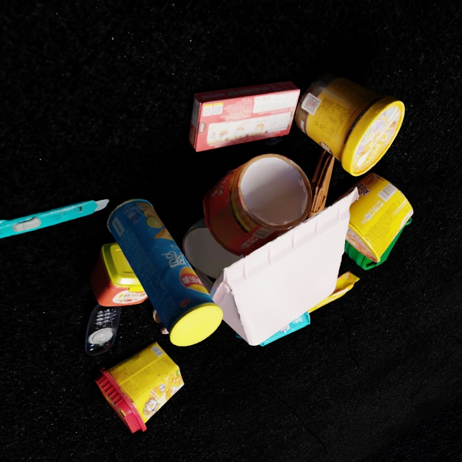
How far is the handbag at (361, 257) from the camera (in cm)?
120.5
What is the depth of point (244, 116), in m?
0.784
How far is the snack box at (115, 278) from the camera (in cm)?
85.5
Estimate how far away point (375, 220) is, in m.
1.006
